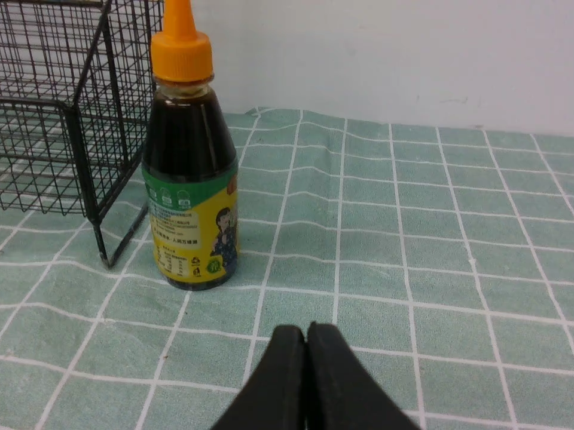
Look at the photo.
(1) Checking: how far is the orange-nozzled bottle located at 192,161 from the point at 428,147? Round it.
Solution: 30 cm
